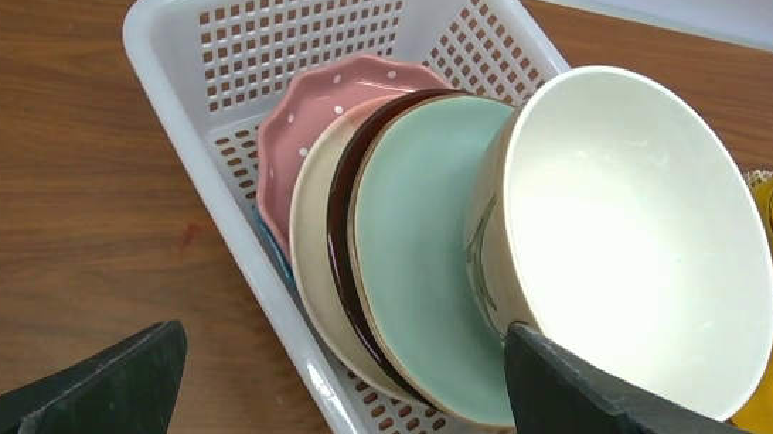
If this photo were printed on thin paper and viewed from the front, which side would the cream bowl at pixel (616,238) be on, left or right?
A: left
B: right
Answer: B
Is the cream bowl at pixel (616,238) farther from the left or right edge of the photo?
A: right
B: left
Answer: B
